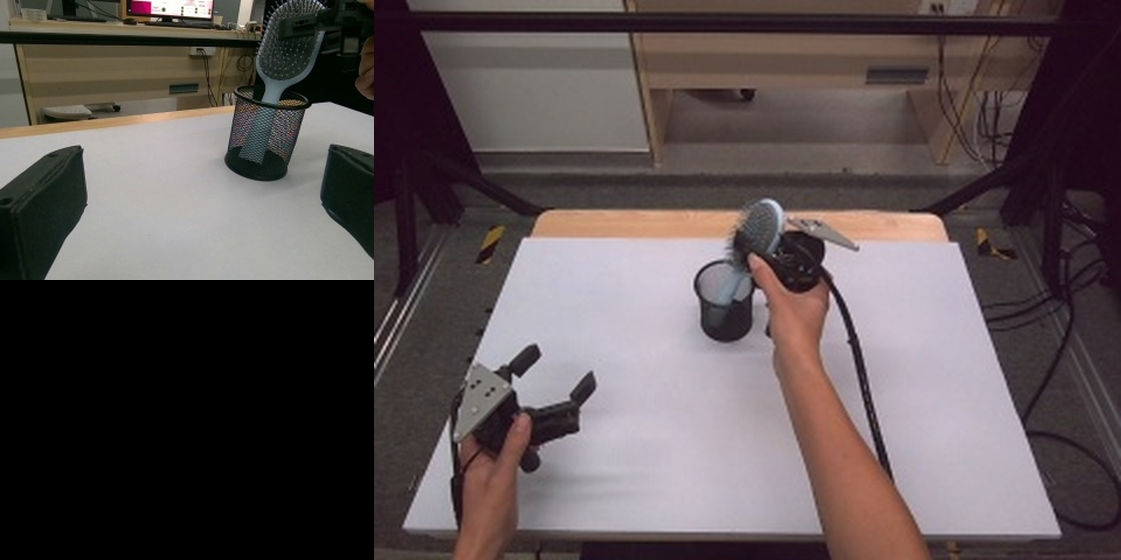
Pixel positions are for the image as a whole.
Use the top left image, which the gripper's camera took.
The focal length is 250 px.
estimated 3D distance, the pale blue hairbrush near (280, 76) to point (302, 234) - 19cm
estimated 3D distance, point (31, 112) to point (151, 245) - 131cm
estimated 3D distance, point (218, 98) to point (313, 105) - 115cm
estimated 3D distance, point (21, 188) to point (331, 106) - 71cm
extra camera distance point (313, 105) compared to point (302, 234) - 40cm
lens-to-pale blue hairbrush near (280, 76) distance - 32cm
